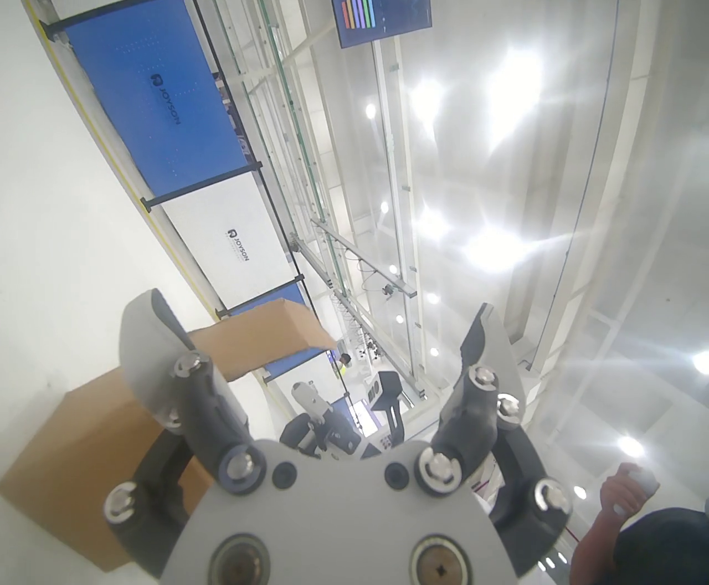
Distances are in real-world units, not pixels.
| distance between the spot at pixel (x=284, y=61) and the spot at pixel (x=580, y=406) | 8.1 m |
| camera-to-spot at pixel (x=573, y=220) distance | 3.7 m |
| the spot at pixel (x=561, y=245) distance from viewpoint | 4.0 m |
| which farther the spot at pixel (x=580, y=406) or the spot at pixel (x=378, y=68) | the spot at pixel (x=580, y=406) |
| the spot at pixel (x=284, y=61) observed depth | 4.0 m |
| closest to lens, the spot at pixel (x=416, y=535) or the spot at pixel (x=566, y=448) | the spot at pixel (x=416, y=535) |
